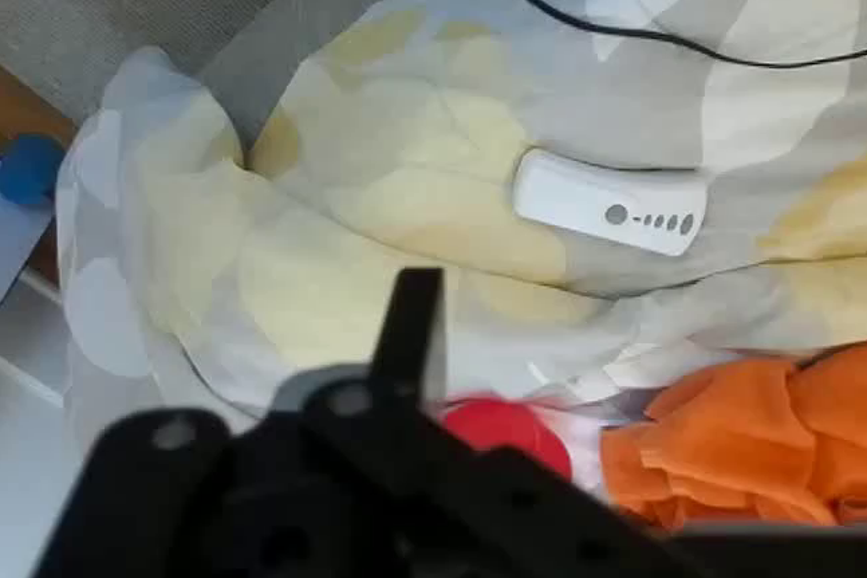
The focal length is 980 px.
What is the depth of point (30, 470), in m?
1.186
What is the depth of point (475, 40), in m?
0.639
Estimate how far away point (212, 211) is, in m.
0.700
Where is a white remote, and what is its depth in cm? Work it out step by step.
Position in the image: (639, 208)
Edge pixels: (512, 189), (704, 217)
Size in the image = √((704 − 512)² + (217 − 189)²) = 194 px
True size ≈ 13.4 cm
Distance = focal length × true size / size in the image = 980 × 13.4 / 194 = 67.7 cm
